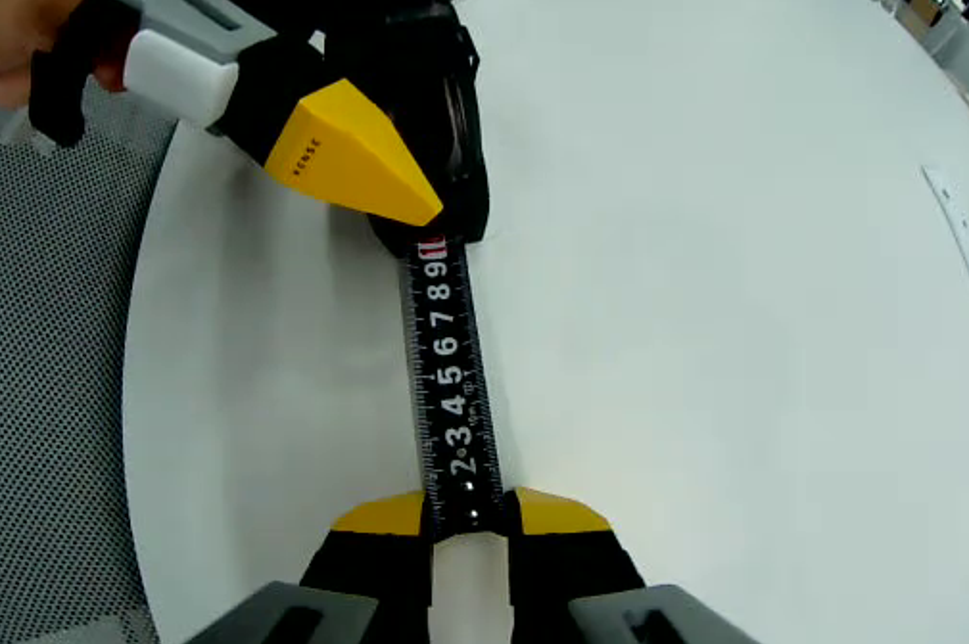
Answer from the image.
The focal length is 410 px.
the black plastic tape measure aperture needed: 2.2 cm
